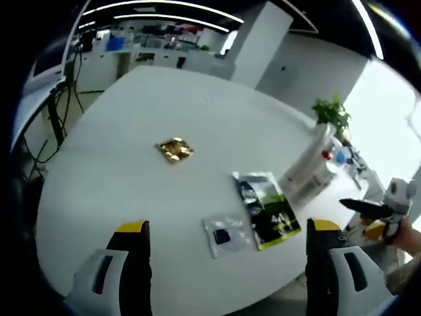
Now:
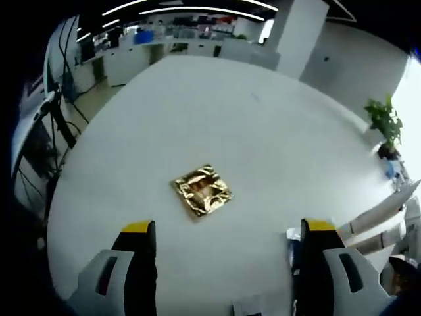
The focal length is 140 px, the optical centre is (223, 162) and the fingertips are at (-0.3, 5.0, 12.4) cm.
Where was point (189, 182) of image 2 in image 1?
[167, 144]
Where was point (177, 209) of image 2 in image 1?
[160, 158]
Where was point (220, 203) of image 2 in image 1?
[188, 155]
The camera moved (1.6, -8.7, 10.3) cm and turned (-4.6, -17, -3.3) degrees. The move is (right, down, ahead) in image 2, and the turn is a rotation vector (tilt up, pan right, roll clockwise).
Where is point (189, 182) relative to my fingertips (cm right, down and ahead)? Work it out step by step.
In image 1: (167, 144)
Lens distortion: small
With the camera's turn undone = (167, 144) rotated by (4.6, 17, 3.3) degrees = (212, 132)
Shift in y = 132 − 182 = -50 px
Pixels from centre = 132 − 162 = -30 px
Depth = (focal length × move down − pixels from centre × move ahead) ÷ shift = (140 × (-8.7) − (-30) × 10.3) ÷ (-50) = (-1218 − (-309)) ÷ (-50) = -909 ÷ (-50) = 18.2 cm
Right of the camera = (x − centre x) × depth ÷ focal length = (189 − 223) × 18.2 ÷ 140 = -4.4 cm
Down from the camera = (y − centre y) × depth ÷ focal length = (182 − 162) × 18.2 ÷ 140 = 2.6 cm
Offset = (right, down, depth) − fingertips = (-4.4, 2.6, 18.2) − (-0.3, 5.0, 12.4) = (-4.1, -2.4, 5.8) cm
Between the fingers? no
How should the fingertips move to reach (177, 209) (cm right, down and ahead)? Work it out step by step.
In image 1: (160, 158)
Lens distortion: small
With the camera's turn undone = (160, 158) rotated by (4.6, 17, 3.3) degrees = (206, 145)
Shift in y = 145 − 209 = -64 px
Pixels from centre = 145 − 162 = -17 px
Depth = (focal length × move down − pixels from centre × move ahead) ÷ shift = (140 × (-8.7) − (-17) × 10.3) ÷ (-64) = (-1218 − (-175.1)) ÷ (-64) = -1042.9 ÷ (-64) = 16.3 cm
Right of the camera ≈ -5.8 cm
Down from the camera ≈ 6.0 cm
Offset = (right, down, depth) − fingertips = (-5.8, 6.0, 16.3) − (-0.3, 5.0, 12.4) = (-5.5, 1.0, 3.9) cm
Between the fingers? no
